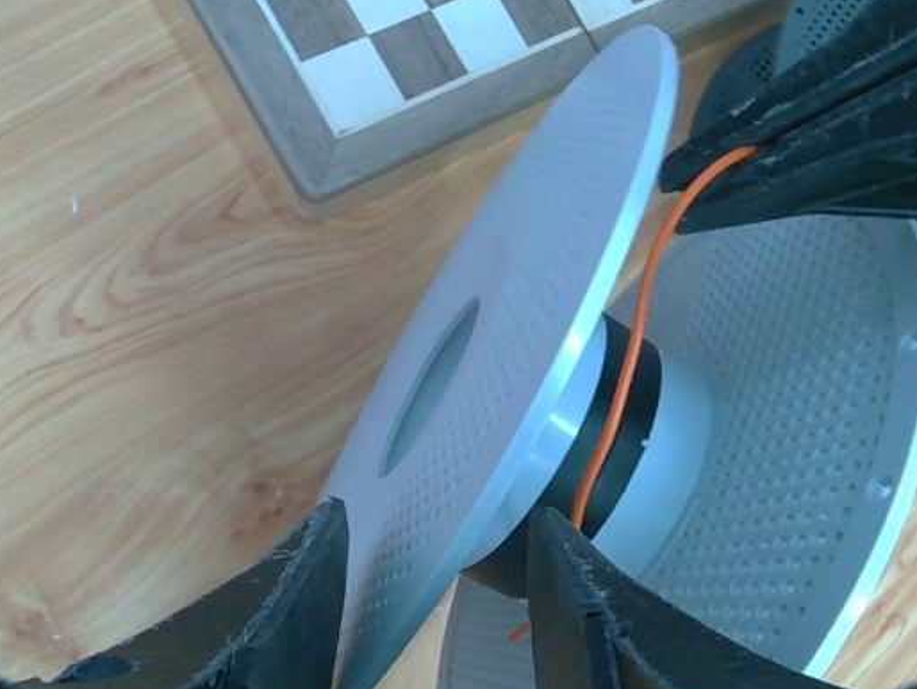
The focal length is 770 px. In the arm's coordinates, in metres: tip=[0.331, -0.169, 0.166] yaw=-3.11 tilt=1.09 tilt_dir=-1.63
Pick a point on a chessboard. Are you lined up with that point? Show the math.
Chessboard: at (375, 74)
Where the gripper would land if lowered straight down: (436, 518)
Gap right in the picture ≈ -0.005 m
Gap up in the picture ≈ 0.182 m
Picture right, in the arm's axes = (cos(yaw), sin(yaw)) = (cos(-3.11), sin(-3.11)) = (-1.000, -0.032)
Picture up, in the arm's axes = (-sin(yaw), cos(yaw)) = (0.032, -1.000)
Move = gap right × picture right + gap up × picture up = -0.005 × (-1.000, -0.032) + 0.182 × (0.032, -1.000) = (0.011, -0.182) m
Target = tip + move = (0.331, -0.169) + (0.011, -0.182) = (0.342, -0.351) m
Distance to move = √(0.011² + (-0.182)²) = 0.182 m
Lined up (within 0.02 m)? 0.182 ≥ 0.02, so no
